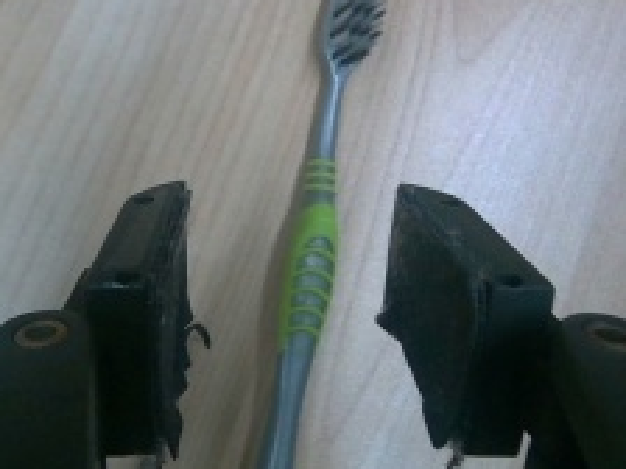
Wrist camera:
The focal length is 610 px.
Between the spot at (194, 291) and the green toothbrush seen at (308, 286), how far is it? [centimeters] Somewhere around 3.1 cm.
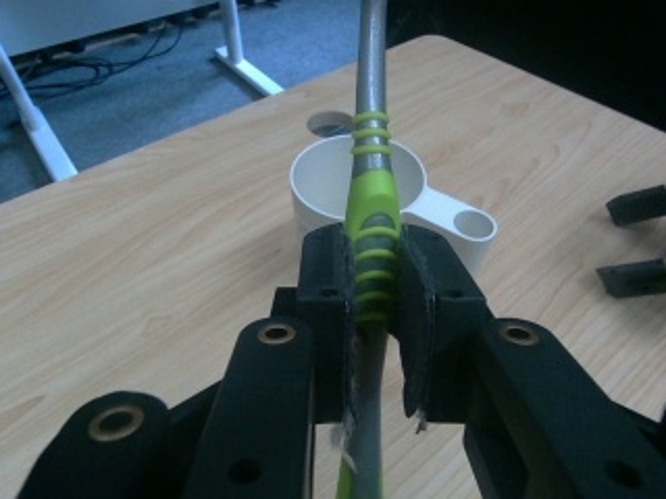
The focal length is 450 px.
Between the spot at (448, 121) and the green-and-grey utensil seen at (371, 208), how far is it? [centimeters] Somewhere around 39.4 cm.
